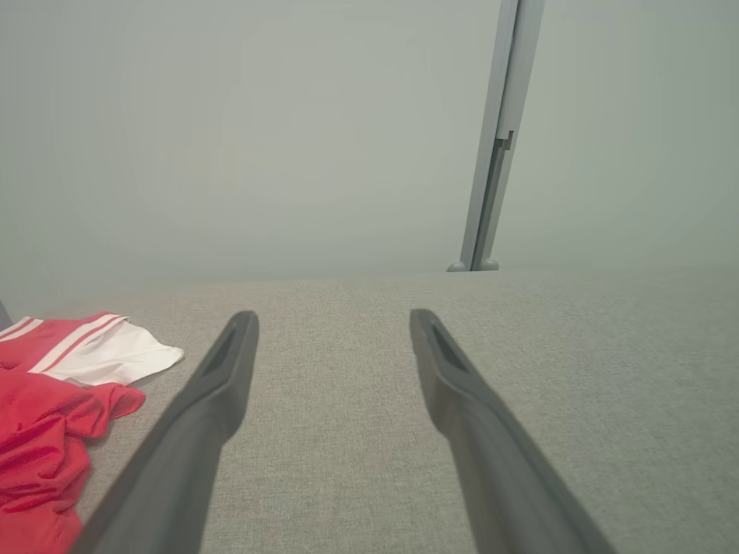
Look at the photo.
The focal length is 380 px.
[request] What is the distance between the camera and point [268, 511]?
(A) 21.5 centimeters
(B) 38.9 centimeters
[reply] (A) 21.5 centimeters
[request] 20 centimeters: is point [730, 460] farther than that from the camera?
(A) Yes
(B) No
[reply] (A) Yes
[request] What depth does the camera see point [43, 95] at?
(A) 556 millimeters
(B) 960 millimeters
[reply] (A) 556 millimeters
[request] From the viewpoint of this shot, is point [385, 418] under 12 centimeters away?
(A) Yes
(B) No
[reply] (B) No
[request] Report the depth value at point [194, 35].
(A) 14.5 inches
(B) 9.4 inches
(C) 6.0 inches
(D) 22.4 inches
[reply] (D) 22.4 inches
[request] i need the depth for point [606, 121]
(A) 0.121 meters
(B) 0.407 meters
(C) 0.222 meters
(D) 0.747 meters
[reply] (D) 0.747 meters
